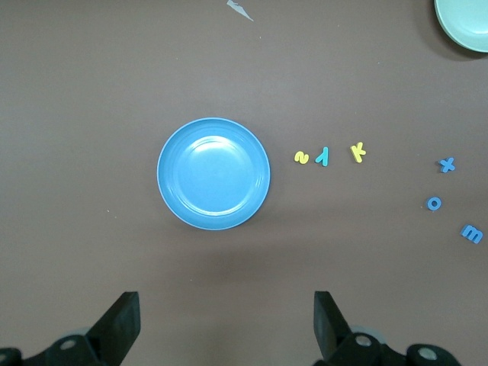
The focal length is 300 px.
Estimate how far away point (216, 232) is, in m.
0.554
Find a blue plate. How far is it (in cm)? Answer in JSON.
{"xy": [213, 172], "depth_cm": 53.4}
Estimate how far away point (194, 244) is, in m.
0.556
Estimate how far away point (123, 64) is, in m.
0.516
